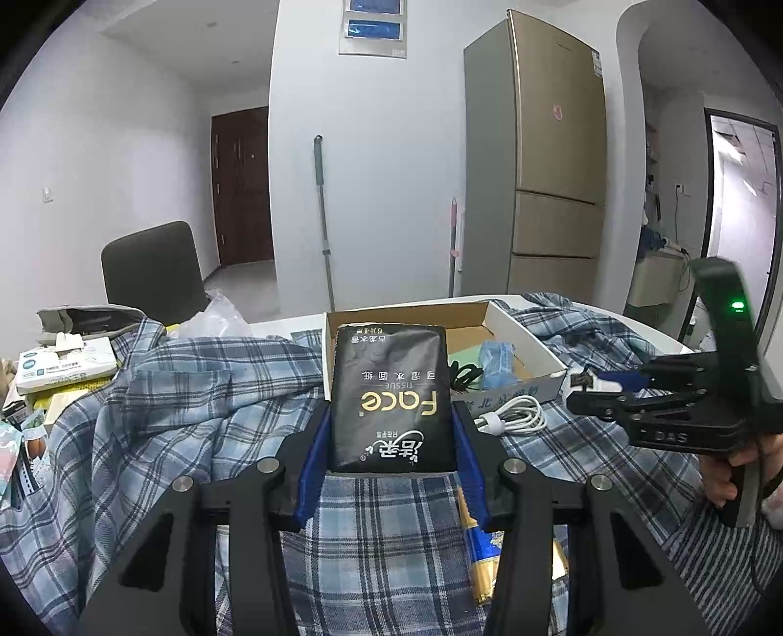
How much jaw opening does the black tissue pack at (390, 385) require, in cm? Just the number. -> 4.5
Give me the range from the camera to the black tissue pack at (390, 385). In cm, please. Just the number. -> 11.3
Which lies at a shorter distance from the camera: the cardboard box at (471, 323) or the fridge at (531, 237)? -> cardboard box
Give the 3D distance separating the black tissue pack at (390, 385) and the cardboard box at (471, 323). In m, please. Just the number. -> 0.345
